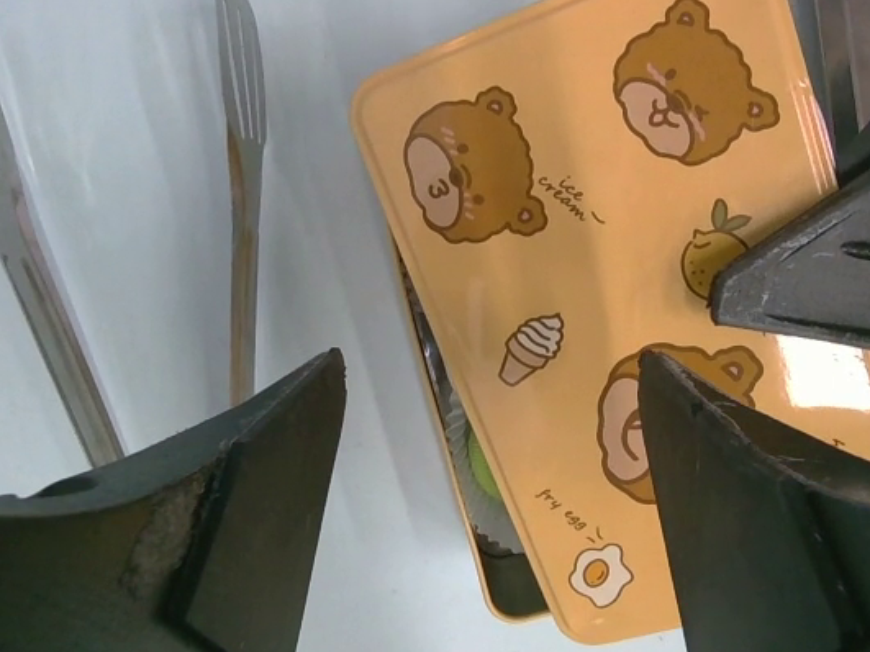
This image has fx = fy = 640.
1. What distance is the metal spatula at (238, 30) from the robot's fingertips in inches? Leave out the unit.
7.0
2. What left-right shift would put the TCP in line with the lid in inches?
1.0 right
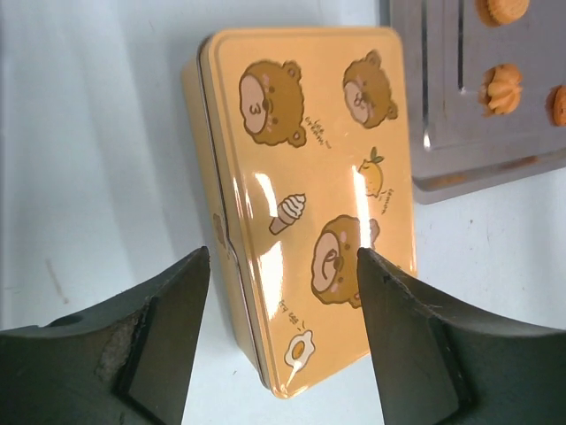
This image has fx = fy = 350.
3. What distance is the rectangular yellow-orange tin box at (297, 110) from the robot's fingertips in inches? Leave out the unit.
2.7
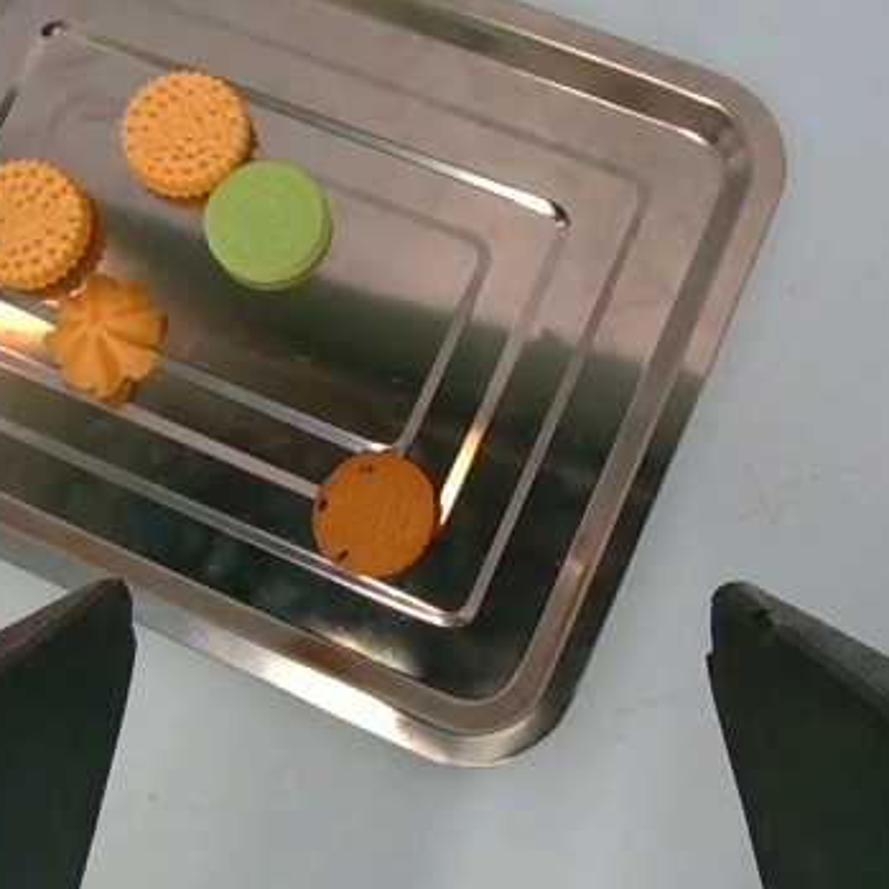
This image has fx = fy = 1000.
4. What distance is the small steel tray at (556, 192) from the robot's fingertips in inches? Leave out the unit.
9.8
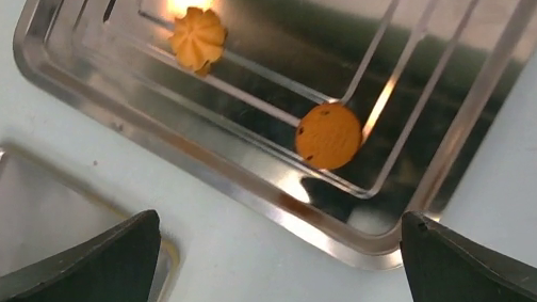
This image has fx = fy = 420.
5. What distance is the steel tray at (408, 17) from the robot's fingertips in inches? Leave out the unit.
7.2
